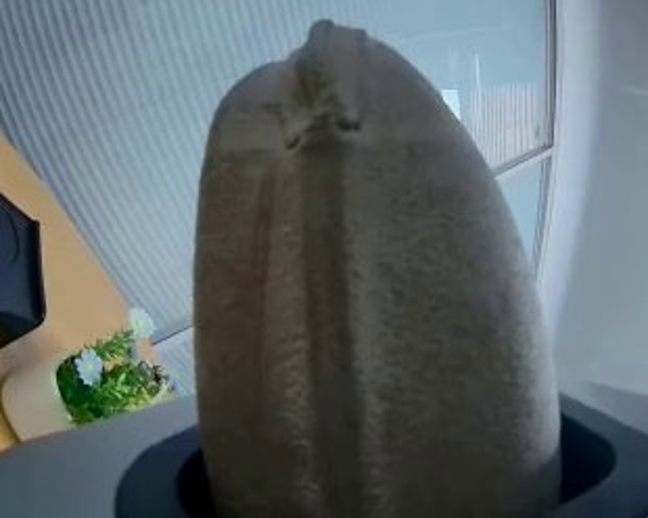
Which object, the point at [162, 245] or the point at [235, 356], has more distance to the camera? the point at [162, 245]
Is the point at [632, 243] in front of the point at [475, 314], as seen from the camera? no
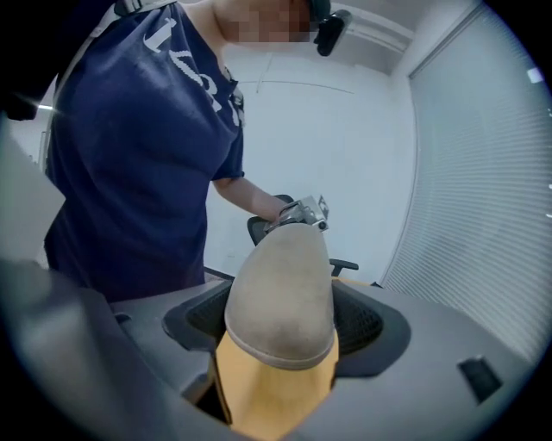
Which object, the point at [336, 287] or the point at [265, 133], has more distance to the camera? the point at [265, 133]
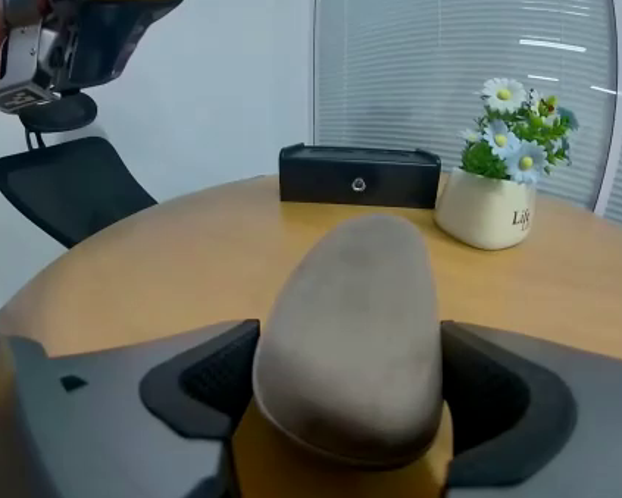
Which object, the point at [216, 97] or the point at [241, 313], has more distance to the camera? the point at [216, 97]
